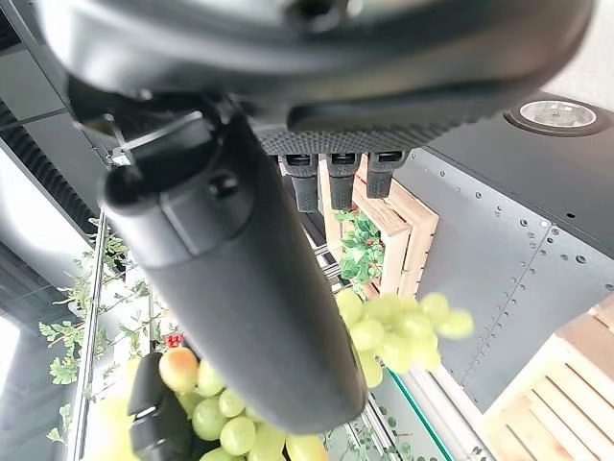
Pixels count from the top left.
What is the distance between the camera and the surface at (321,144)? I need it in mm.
About 86 millimeters.
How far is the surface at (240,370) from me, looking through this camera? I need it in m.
About 0.064 meters.
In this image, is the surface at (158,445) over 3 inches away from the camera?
Yes.
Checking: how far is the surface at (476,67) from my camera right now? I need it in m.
About 0.046 meters.
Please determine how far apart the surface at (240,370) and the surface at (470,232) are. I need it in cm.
About 62.6 centimeters.
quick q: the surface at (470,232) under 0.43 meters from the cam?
No.
